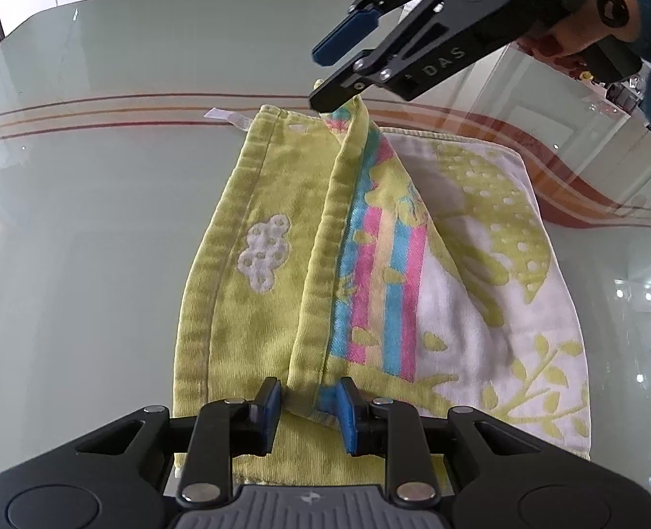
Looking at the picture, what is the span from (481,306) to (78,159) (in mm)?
304

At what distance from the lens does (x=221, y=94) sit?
0.291 m

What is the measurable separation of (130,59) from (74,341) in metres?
0.311

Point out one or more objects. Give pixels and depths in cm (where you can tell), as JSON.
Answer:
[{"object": "glass table", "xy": [61, 234]}, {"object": "yellow-green towel", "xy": [253, 332], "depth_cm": 18.3}]

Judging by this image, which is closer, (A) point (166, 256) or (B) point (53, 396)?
(B) point (53, 396)

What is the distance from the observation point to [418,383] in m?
0.171

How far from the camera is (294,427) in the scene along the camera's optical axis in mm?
164

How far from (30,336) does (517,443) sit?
234 millimetres

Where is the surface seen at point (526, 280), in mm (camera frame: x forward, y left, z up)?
(210, -129, -7)

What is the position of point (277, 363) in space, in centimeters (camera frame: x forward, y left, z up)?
(17.6, 2.4, -4.9)

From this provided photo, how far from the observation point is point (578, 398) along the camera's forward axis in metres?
0.169

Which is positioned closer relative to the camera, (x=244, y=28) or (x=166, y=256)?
(x=166, y=256)

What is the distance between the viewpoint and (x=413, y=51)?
15.9 centimetres

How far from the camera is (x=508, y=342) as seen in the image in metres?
0.192

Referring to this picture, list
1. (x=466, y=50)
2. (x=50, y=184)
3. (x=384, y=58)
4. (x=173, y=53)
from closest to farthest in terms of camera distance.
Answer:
(x=466, y=50), (x=384, y=58), (x=50, y=184), (x=173, y=53)

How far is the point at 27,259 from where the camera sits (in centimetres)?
18.1

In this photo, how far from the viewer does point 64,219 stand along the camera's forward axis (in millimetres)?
201

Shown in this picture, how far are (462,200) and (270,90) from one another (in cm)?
19.4
